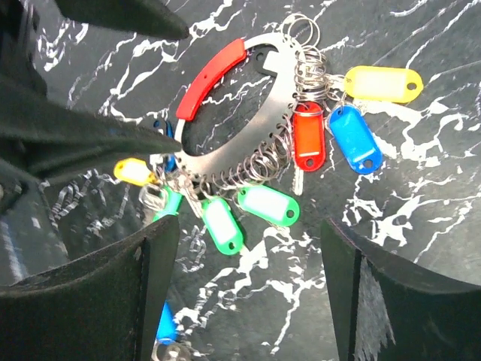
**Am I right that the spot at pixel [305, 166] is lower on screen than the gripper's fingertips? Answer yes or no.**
No

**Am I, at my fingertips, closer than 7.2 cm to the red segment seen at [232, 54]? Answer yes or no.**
No

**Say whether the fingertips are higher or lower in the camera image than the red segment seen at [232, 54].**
Lower

